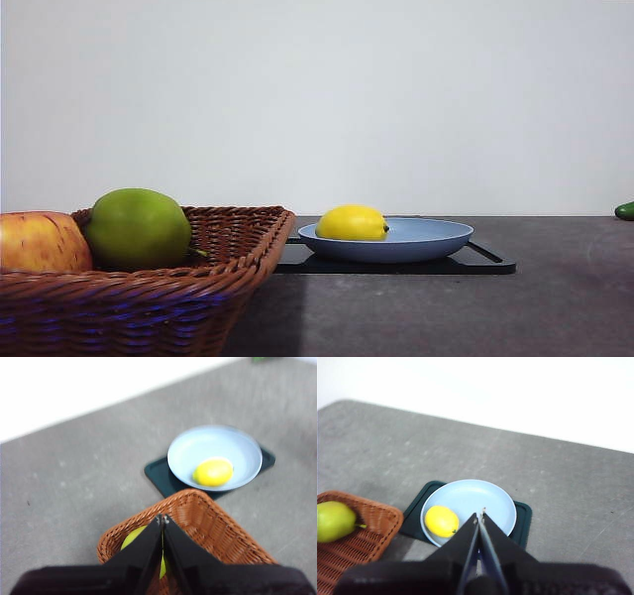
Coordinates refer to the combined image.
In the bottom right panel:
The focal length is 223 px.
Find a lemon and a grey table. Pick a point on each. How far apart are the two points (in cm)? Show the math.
Lemon: at (441, 521), depth ≈ 41.6 cm
Grey table: at (574, 481), depth ≈ 60.0 cm
Difference in the image plane ≈ 33.3 cm
Depth difference = 60.0 − 41.6 = 18.4 cm
Distance = √(difference in the image plane² + depth difference²) = √(33.3² + 18.4²) = 38.0 cm
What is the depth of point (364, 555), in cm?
41.6
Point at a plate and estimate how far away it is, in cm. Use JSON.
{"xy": [485, 498], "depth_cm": 52.4}
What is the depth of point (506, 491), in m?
0.565
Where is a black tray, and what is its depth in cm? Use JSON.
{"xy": [522, 523], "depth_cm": 48.3}
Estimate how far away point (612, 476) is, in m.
0.623
